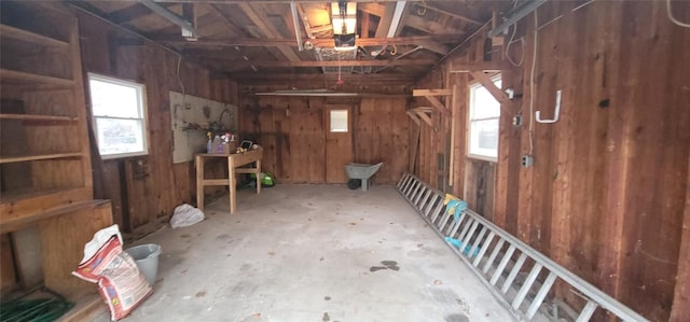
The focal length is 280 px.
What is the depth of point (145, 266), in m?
2.270
